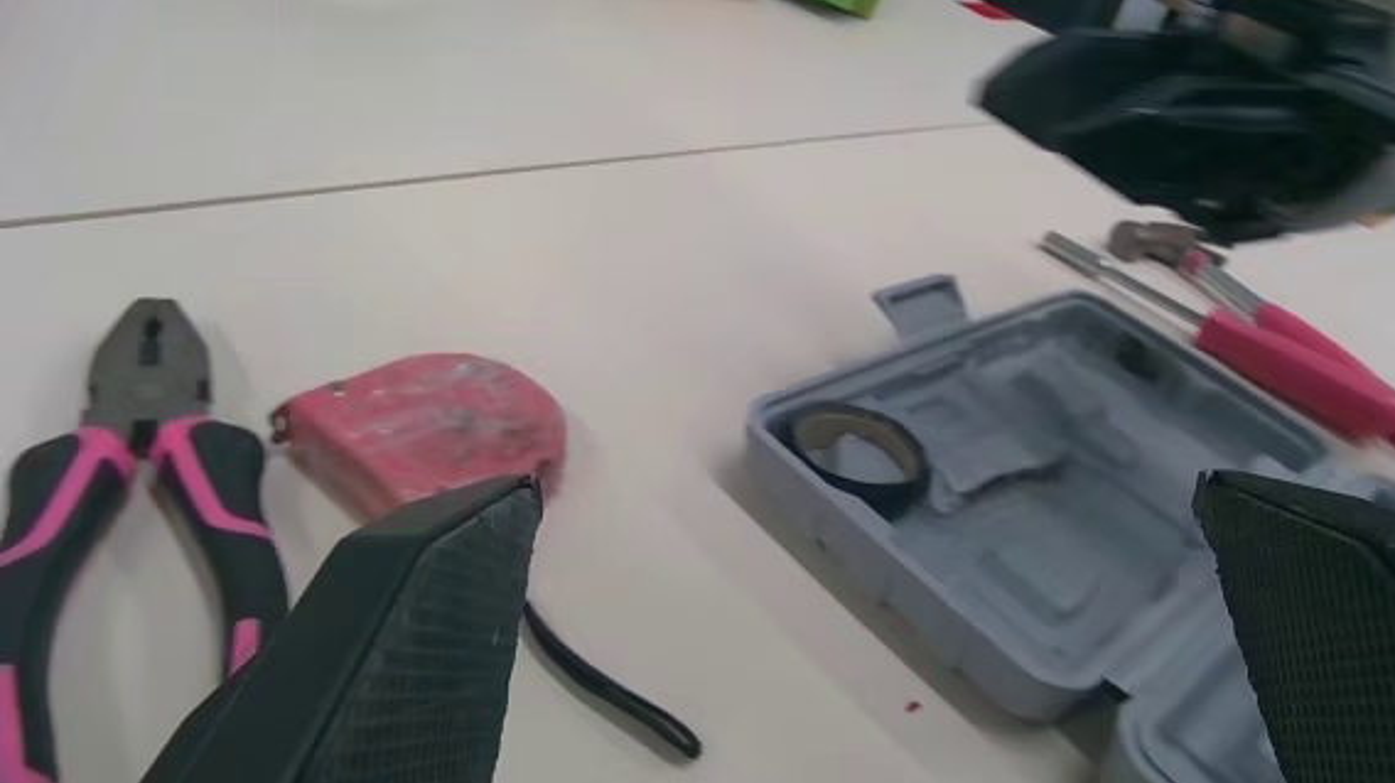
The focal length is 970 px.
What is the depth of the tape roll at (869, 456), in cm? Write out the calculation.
Actual size: about 4.5 cm
Edge pixels: (797, 411), (928, 493)
Size in the image = sqrt((928 - 797)^2 + (493 - 411)^2) = 155 px
Distance from the camera = focal length * actual size / size in the image = 970 * 4.5 / 155 = 28.2 cm
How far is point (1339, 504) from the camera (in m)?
0.082
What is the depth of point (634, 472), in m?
0.268
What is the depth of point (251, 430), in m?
0.243
